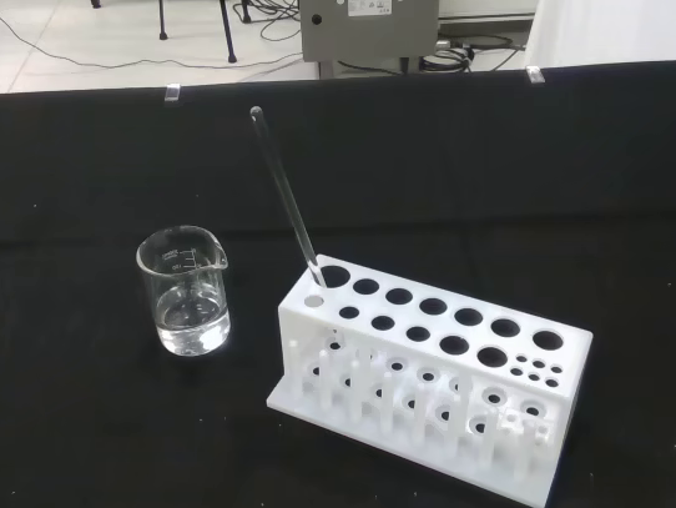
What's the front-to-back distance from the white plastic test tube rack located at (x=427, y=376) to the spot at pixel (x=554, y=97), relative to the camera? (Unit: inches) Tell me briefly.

by 17.5 in

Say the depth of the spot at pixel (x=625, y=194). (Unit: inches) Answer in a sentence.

The depth is 33.4 in.

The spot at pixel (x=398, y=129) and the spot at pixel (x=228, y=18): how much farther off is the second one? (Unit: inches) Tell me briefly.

About 81.1 in.

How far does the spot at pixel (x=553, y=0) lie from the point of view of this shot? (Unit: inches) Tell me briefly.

Somewhere near 52.6 in.

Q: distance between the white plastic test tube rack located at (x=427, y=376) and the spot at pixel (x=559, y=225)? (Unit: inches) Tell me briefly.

roughly 12.4 in

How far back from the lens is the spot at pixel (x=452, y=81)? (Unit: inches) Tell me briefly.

41.7 in from the camera.

